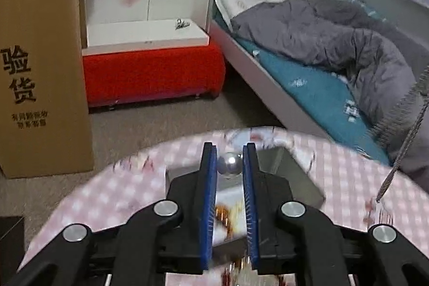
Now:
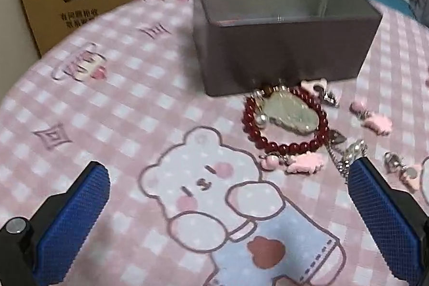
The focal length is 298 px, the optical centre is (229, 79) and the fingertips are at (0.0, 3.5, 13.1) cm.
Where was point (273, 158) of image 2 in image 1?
out of view
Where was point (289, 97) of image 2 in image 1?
[253, 272]
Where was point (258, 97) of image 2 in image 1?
[231, 272]
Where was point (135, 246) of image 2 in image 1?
out of view
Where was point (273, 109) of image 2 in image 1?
[243, 279]
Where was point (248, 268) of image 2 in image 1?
out of view
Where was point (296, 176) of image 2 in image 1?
out of view
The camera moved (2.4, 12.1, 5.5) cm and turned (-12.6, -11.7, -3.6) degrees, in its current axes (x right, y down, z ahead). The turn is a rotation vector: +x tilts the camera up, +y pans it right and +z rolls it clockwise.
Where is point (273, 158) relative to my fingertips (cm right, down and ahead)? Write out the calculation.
Same point in image 1: out of view, so can't triangulate
Depth ≈ 18.4 cm
Right of the camera ≈ 2.8 cm
Down from the camera ≈ 5.1 cm
Offset = (right, down, depth) - fingertips = (2.8, 5.1, 18.4) - (0.0, 3.5, 13.1) = (2.8, 1.6, 5.3) cm
Between the fingers? no
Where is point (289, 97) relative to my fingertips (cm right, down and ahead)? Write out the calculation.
Same point in image 1: (253, 272)
Lens distortion: too large to triangulate
Depth ≈ 22.7 cm
Right of the camera = (x - centre x) * depth / focal length = (289 - 229) * 22.7 / 298 = 4.6 cm
Down from the camera = (y - centre y) * depth / focal length = (97 - 79) * 22.7 / 298 = 1.4 cm
Offset = (right, down, depth) - fingertips = (4.6, 1.4, 22.7) - (0.0, 3.5, 13.1) = (4.6, -2.1, 9.6) cm
Between the fingers? no
